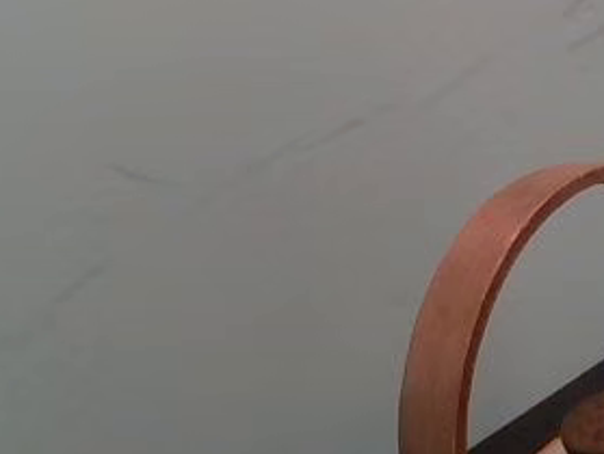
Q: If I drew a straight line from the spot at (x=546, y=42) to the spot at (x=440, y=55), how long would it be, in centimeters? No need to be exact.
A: 6cm.
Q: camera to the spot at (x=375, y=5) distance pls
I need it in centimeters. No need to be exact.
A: 38cm.
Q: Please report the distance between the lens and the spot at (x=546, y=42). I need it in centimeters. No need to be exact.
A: 40cm.
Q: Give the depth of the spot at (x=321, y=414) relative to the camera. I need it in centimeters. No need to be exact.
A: 44cm.
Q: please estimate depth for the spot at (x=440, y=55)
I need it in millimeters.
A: 393mm.
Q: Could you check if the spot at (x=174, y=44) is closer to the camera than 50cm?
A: Yes.
